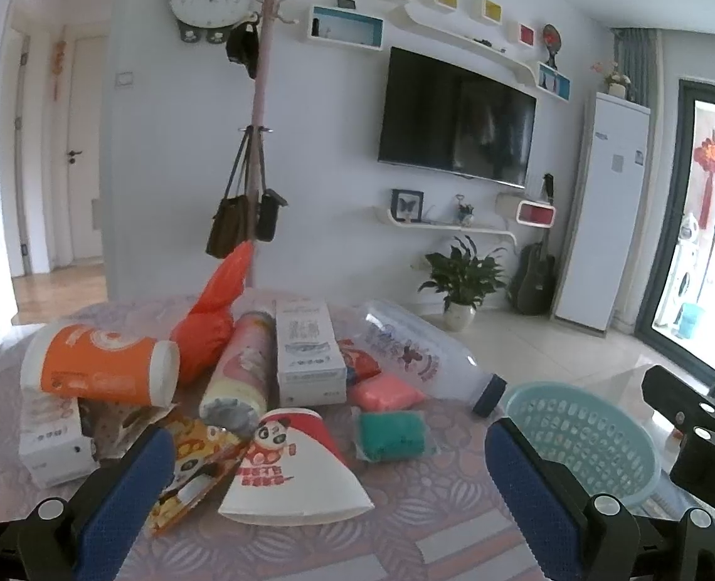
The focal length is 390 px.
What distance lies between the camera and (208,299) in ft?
1.083

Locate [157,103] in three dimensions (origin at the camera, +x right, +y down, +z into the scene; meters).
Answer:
(-0.878, -0.865, 1.429)

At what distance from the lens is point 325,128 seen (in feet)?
5.796

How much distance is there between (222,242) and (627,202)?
8.480ft

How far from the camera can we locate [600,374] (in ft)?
6.316

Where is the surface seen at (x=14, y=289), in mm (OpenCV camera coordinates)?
(-2672, -73, 2144)

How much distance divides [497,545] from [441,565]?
43mm

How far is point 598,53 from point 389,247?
8.132 ft

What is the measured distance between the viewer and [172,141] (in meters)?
1.518

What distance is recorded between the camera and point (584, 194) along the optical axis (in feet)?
7.610

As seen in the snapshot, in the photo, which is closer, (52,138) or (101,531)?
(101,531)

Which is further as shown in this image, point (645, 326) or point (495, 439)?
point (645, 326)

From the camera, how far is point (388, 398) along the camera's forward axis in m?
0.318

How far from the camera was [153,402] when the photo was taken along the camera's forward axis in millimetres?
234

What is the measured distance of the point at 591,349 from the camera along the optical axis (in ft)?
7.315

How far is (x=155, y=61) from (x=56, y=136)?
5.902ft

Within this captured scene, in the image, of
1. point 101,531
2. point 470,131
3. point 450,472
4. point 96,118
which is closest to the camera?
point 101,531

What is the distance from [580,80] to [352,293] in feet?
7.852

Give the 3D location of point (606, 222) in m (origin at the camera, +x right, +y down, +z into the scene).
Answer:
(1.764, -0.510, 2.293)

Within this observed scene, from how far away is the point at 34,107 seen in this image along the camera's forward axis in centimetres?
198.3

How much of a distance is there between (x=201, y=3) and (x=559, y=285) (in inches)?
111.57

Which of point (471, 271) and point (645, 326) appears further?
point (645, 326)

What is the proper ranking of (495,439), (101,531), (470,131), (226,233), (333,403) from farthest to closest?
(470,131)
(226,233)
(333,403)
(495,439)
(101,531)
